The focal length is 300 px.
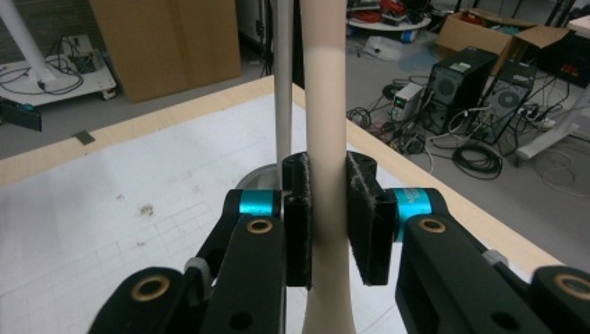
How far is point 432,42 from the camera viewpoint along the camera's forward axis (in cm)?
268.9

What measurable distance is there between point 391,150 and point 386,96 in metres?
1.532

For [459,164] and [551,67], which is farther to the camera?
[551,67]

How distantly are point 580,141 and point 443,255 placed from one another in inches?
86.45

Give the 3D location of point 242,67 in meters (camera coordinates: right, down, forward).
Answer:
(-0.391, -0.746, 2.276)

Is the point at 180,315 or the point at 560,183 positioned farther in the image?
the point at 560,183

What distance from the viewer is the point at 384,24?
2594 millimetres

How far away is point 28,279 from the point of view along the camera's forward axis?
1.124 ft

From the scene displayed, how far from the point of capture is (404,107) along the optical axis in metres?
1.653

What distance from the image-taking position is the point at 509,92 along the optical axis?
140.6 centimetres

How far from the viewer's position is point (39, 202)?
426 mm

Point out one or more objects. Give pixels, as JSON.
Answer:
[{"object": "handle", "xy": [327, 91]}]

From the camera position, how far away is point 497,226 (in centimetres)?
42.6

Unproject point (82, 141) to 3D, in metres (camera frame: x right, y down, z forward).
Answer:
(-0.393, -0.047, 0.557)

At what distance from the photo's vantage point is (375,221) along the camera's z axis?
0.249 ft

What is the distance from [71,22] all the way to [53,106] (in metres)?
0.630

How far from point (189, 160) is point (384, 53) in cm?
232.3

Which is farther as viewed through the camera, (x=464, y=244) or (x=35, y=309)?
(x=35, y=309)
